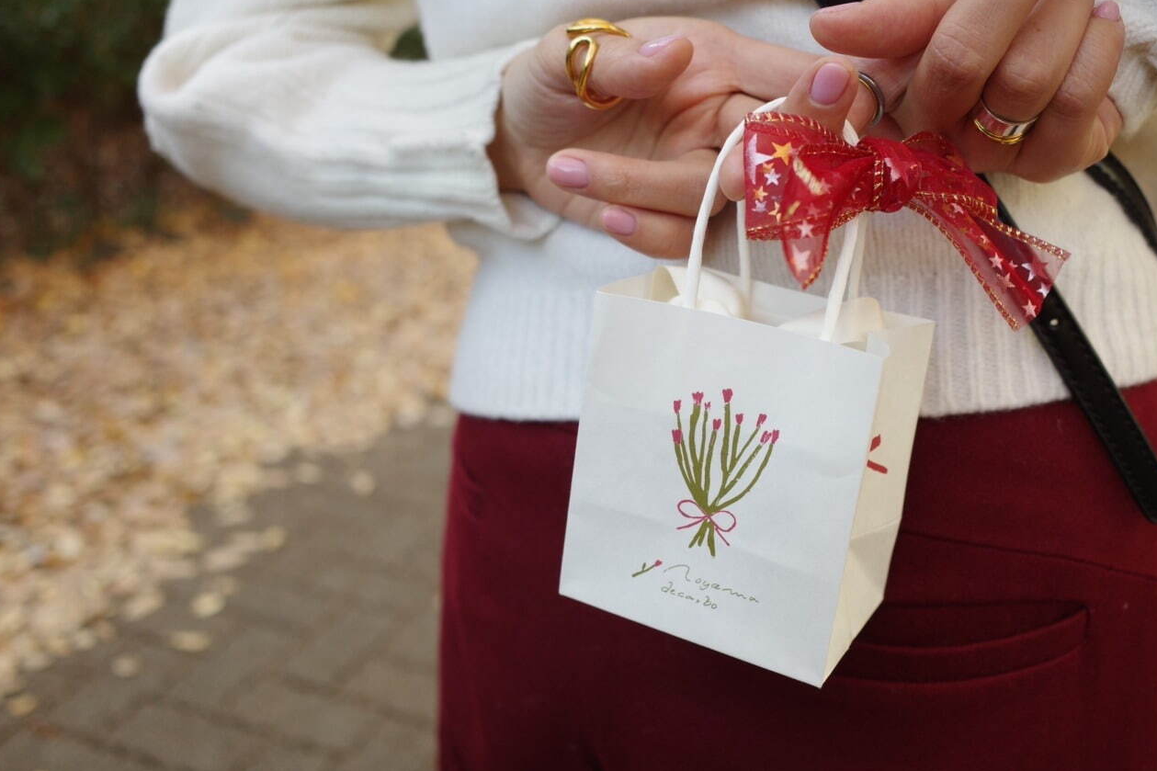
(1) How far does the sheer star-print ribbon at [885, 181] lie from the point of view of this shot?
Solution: ~432 mm
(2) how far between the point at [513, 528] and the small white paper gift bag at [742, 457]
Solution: ~142 mm
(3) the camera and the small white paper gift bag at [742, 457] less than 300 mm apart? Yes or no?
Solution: No
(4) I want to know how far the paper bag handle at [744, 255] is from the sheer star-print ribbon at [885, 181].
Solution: ~49 mm
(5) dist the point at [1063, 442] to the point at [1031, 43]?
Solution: ~133 mm
